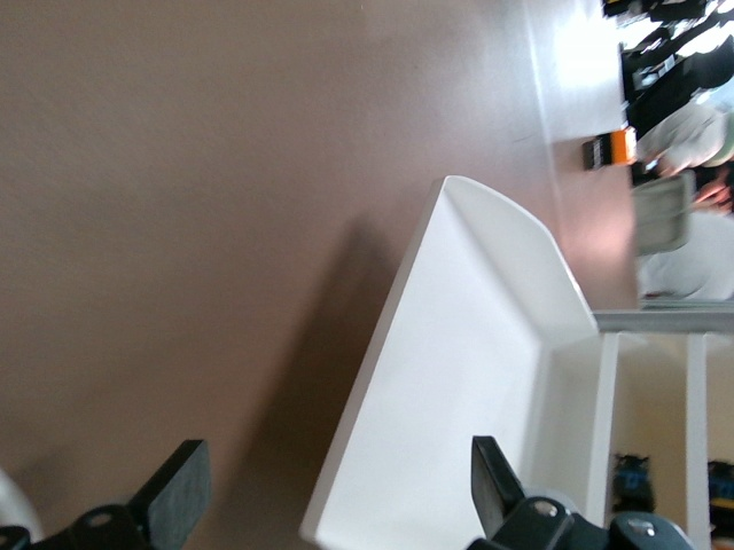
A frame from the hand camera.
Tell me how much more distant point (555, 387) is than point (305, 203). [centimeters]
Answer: 12.0 centimetres.
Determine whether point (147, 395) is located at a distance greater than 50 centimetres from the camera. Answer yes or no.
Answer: No.
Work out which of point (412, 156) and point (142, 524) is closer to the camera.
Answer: Point (142, 524).
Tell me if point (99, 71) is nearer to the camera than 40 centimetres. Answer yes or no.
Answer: Yes.
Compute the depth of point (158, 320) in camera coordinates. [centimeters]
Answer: 23.3 centimetres.
